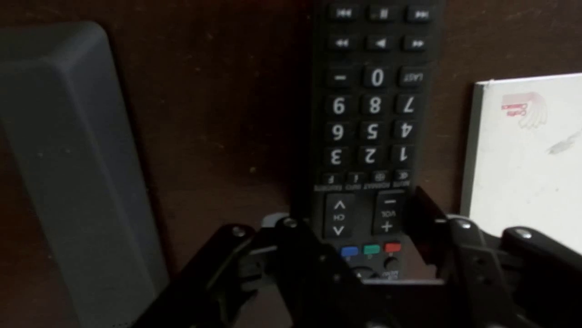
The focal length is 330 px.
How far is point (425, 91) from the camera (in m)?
0.13
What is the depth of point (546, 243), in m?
0.11
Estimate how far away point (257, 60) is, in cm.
15.1
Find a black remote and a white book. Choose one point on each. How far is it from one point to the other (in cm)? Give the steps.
Black remote: pixel (376, 35), depth ≈ 12.2 cm
White book: pixel (522, 180), depth ≈ 18.5 cm
Offset in the image plane ≈ 11.1 cm
Depth offset = 18.5 - 12.2 = 6.3 cm
Straight-line distance = √(offset in the image plane² + depth offset²) = √(11.1² + 6.3²) = 12.8 cm
